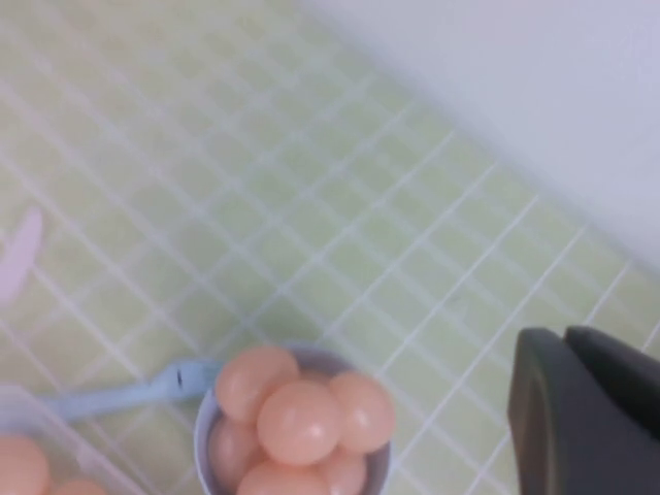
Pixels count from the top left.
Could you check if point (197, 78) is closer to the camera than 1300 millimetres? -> Yes
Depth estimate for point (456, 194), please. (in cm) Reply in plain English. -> The z-distance from the camera to point (456, 194) is 56.4 centimetres.
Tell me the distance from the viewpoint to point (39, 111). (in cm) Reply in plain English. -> The depth of point (39, 111) is 53.7 centimetres.
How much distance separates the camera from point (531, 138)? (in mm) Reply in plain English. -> In this image, the depth of point (531, 138) is roughly 566 millimetres.
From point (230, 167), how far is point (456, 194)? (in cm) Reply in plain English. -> The estimated distance from point (456, 194) to point (230, 167) is 20.3 centimetres.
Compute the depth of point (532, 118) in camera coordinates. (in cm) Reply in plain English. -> The z-distance from the camera to point (532, 118) is 55.4 centimetres.
